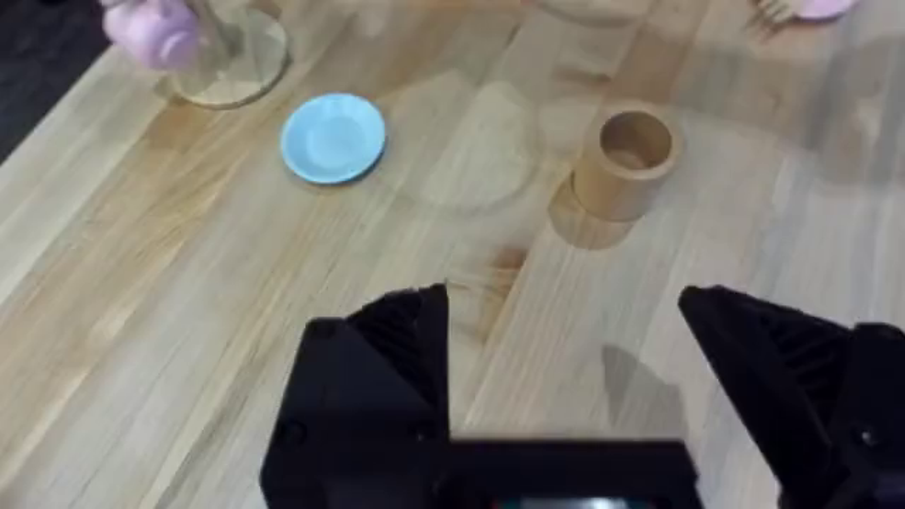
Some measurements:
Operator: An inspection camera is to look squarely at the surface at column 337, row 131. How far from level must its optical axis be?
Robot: Approximately 87°.
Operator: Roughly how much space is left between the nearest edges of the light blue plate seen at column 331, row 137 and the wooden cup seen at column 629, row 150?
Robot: Approximately 139 mm.
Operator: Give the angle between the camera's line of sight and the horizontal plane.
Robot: Approximately 68°.
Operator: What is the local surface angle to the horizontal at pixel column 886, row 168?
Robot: Approximately 0°.
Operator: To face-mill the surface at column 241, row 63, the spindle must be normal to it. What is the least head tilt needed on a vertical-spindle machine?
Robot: Approximately 3°.
